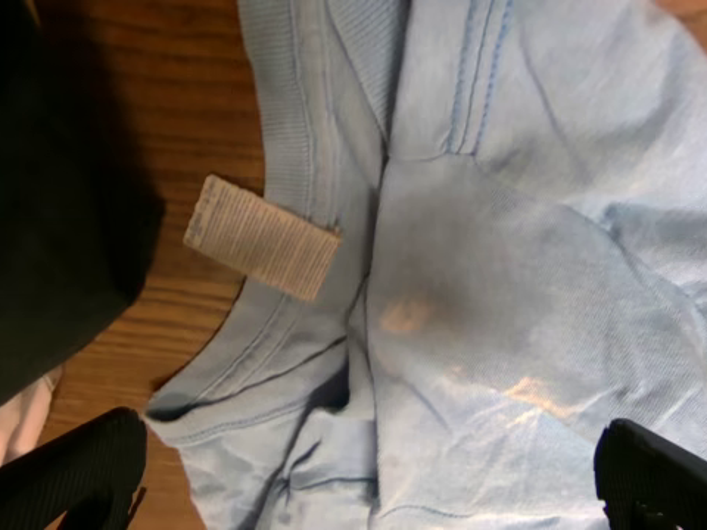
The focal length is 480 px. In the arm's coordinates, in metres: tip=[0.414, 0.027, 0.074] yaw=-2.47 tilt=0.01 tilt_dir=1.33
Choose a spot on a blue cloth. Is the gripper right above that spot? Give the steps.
Blue cloth: pixel (594, 240)
Spot straight below the gripper: (373, 268)
Offset right in the image ≈ 0.071 m
Offset up in the image ≈ 0.012 m
Image right, in the arm's axes = (cos(yaw), sin(yaw)) = (cos(-2.47), sin(-2.47)) = (-0.783, -0.622)
Image up, in the arm's axes = (-sin(yaw), cos(yaw)) = (0.622, -0.783)
Move = offset right × image right + offset up × image up = 0.071 × (-0.783, -0.622) + 0.012 × (0.622, -0.783) = (-0.048, -0.054) m
Target = tip + move = (0.414, 0.027) + (-0.048, -0.054) = (0.366, -0.027) m
Distance to move = √((-0.048)² + (-0.054)²) = 0.072 m
Lined up (within 0.02 m)? 0.072 ≥ 0.02, so no
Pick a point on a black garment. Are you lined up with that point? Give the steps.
Black garment: pixel (46, 228)
Spot straight below the gripper: (373, 268)
Offset right in the image ≈ -0.088 m
Offset up in the image ≈ 0.024 m
Image right, in the arm's axes = (cos(yaw), sin(yaw)) = (cos(-2.47), sin(-2.47)) = (-0.783, -0.622)
Image up, in the arm's axes = (-sin(yaw), cos(yaw)) = (0.622, -0.783)
Move = offset right × image right + offset up × image up = -0.088 × (-0.783, -0.622) + 0.024 × (0.622, -0.783) = (0.084, 0.036) m
Target = tip + move = (0.414, 0.027) + (0.084, 0.036) = (0.498, 0.063) m
Distance to move = √(0.084² + 0.036²) = 0.091 m
Lined up (within 0.02 m)? 0.091 ≥ 0.02, so no
